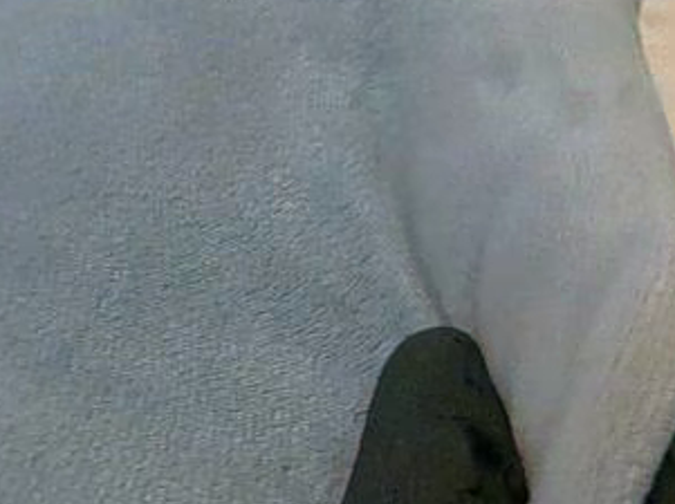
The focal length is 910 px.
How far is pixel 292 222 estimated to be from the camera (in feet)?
0.363

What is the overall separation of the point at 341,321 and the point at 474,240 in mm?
18

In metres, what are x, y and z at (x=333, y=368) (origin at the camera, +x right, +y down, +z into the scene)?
(-0.001, 0.013, 0.100)

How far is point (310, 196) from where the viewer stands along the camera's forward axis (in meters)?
0.112

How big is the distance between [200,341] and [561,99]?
4.8cm

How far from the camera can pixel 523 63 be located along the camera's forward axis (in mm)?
108

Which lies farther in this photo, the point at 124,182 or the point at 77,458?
the point at 124,182

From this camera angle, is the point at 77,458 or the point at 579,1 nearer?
the point at 77,458

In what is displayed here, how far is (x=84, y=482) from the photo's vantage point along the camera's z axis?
9.0 centimetres

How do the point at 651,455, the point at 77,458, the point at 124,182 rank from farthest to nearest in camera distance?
the point at 124,182, the point at 77,458, the point at 651,455

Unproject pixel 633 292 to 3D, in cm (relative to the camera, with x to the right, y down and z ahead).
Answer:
(2.3, 0.3, 7.0)

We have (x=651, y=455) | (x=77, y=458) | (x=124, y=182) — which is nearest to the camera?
(x=651, y=455)

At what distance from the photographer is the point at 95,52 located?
123 mm

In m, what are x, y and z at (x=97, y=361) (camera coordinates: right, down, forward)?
(-0.025, 0.012, 0.101)

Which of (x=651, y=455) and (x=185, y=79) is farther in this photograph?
(x=185, y=79)

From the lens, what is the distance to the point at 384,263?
0.106m

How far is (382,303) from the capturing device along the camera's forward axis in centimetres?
10.3

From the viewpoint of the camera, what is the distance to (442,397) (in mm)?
75

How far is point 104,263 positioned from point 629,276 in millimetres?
61

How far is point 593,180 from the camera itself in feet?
0.285

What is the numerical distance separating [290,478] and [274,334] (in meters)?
0.018

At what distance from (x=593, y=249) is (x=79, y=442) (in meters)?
0.053
